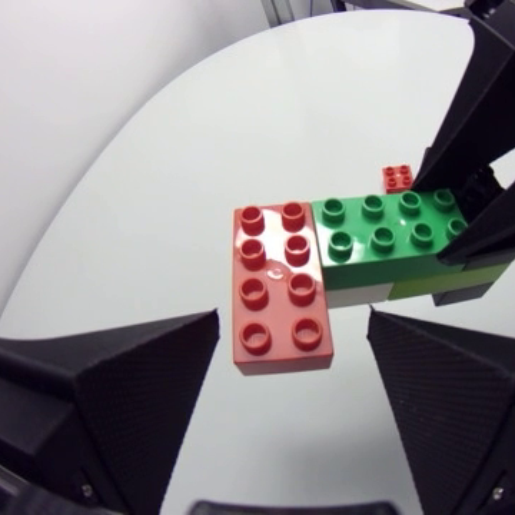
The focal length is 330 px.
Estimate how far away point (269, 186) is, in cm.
39.6
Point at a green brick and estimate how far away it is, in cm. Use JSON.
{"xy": [384, 233], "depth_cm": 11.6}
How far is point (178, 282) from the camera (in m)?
0.35
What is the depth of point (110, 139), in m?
0.64
